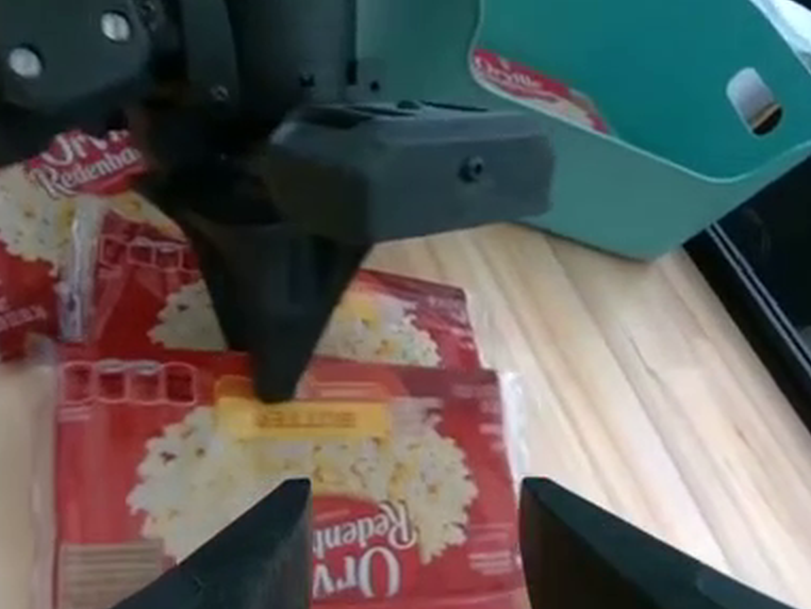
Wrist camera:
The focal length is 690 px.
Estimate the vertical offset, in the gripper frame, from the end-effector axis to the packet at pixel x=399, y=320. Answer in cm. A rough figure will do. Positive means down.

2

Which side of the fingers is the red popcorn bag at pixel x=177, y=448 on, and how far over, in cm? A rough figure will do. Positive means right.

-7

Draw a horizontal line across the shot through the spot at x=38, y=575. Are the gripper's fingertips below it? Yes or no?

No

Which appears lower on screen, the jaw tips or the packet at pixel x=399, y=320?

The jaw tips

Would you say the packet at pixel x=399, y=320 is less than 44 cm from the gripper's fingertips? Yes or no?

Yes

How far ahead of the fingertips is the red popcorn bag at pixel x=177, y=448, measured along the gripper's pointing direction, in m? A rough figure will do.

0.09

